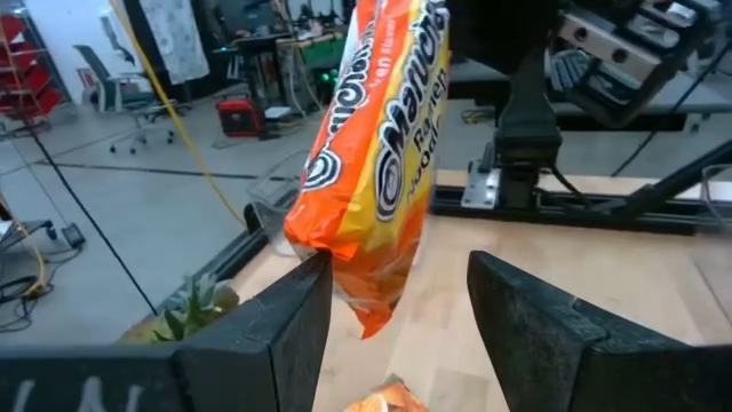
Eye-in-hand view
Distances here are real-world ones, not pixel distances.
Prompt: How far is point (623, 251) located from point (281, 49)? Say it as you would aloud.
Response: Four hundred sixteen centimetres

Prompt: distance between point (253, 57) and point (451, 30)? Say it as you would aloud.
Response: Four hundred seventeen centimetres

Prompt: How far from the camera would you say point (436, 76) is? Say it as you would aloud.
Response: Thirteen centimetres

Prompt: Find the depth of point (381, 71). Say it as you would aloud.
Response: Eleven centimetres

